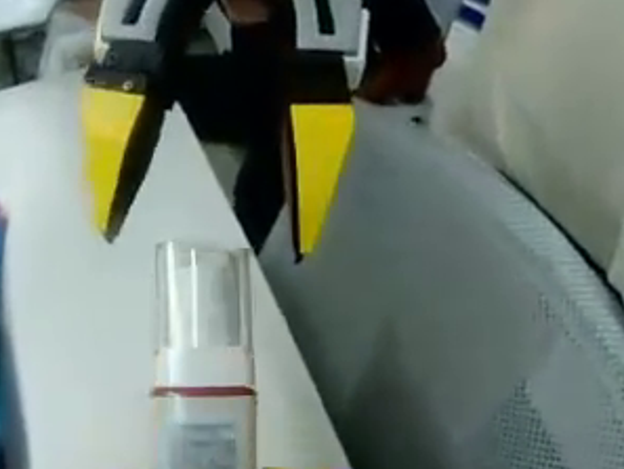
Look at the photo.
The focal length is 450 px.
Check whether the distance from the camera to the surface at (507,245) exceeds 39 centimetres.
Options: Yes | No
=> No
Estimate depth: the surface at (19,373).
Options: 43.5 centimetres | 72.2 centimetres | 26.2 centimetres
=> 26.2 centimetres
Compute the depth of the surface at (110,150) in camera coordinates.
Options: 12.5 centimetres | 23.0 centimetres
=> 12.5 centimetres
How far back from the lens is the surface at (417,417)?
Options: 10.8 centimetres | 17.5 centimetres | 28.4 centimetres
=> 28.4 centimetres
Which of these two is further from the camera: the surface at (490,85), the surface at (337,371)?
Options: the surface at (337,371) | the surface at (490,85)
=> the surface at (337,371)
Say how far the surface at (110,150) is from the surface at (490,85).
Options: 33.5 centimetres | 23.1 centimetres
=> 23.1 centimetres
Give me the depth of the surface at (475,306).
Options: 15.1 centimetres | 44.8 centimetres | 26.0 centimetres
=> 26.0 centimetres
